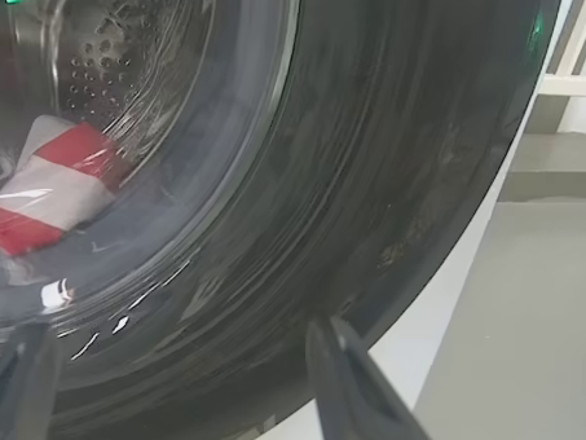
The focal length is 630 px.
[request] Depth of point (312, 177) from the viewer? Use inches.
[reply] 11.5 inches
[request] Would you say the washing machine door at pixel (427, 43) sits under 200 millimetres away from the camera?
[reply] No
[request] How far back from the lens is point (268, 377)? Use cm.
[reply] 31.6 centimetres
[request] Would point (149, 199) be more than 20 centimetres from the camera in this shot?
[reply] Yes
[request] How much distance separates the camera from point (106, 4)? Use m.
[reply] 0.320 metres
